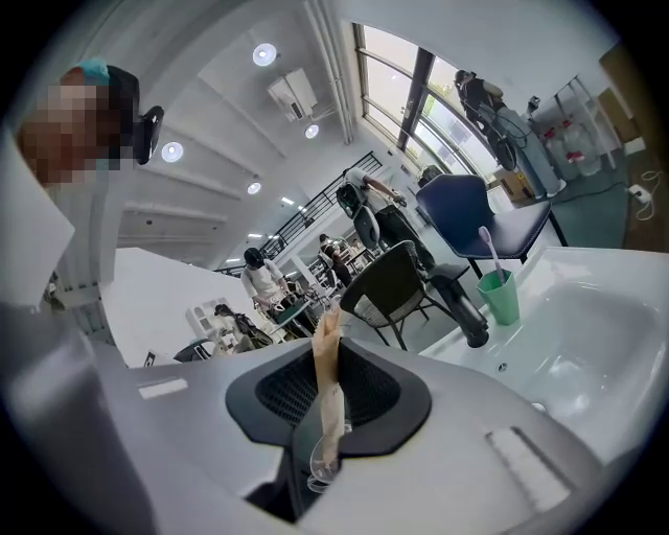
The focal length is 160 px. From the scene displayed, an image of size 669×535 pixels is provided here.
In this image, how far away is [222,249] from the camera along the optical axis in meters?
6.619

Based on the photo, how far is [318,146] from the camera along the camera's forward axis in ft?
17.488

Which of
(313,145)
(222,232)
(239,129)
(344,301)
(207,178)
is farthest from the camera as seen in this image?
(222,232)

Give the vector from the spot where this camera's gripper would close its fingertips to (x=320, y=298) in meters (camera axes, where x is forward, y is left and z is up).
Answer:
(4.763, 0.474, -1.087)

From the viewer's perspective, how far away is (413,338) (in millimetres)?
1031

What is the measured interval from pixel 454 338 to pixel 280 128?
6.392 metres

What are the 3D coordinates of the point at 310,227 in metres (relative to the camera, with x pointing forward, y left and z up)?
(6.063, 0.968, 1.364)

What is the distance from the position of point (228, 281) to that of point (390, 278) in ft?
15.164

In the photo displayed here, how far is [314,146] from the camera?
5.301 m

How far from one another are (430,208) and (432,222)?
0.082m

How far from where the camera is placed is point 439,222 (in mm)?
686

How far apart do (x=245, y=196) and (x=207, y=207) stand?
157.8 centimetres

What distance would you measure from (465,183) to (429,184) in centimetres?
21.0

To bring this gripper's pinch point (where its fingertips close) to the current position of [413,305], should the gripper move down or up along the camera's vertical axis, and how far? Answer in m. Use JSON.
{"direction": "down", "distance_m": 0.163}

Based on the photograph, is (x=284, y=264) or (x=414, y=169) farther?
(x=284, y=264)

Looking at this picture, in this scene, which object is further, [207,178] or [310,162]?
[310,162]

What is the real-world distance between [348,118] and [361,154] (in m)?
1.480

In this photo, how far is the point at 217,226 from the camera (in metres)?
6.056

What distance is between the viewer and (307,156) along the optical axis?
17.954 ft

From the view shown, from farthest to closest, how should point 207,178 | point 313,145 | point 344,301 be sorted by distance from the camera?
point 313,145 > point 207,178 > point 344,301

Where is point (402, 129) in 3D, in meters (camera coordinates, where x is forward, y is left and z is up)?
(3.289, -1.791, 3.550)

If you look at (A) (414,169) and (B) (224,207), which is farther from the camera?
(B) (224,207)

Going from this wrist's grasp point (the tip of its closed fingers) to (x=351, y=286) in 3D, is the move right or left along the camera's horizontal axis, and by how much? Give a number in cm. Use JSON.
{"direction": "right", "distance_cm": 7.7}

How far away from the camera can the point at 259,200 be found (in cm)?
593.5

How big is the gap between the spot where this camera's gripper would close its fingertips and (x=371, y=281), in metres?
0.588

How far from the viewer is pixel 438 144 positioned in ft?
9.200

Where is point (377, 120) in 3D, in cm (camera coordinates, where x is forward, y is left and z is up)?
(398.5, -135.2, 454.4)
